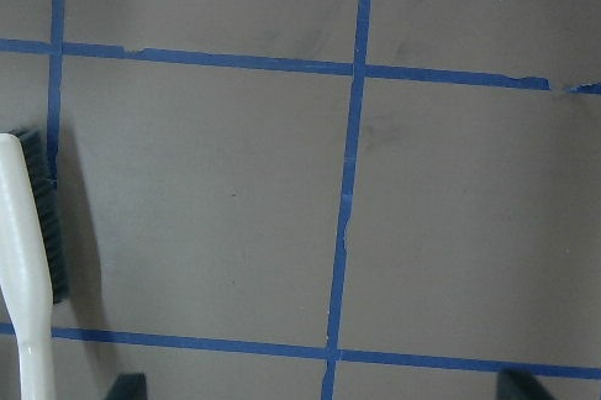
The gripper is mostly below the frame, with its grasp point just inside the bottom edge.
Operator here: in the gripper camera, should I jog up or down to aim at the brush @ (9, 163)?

Up

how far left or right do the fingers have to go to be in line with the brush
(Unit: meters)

Left: 0.208 m

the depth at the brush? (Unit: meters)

Around 0.416 m

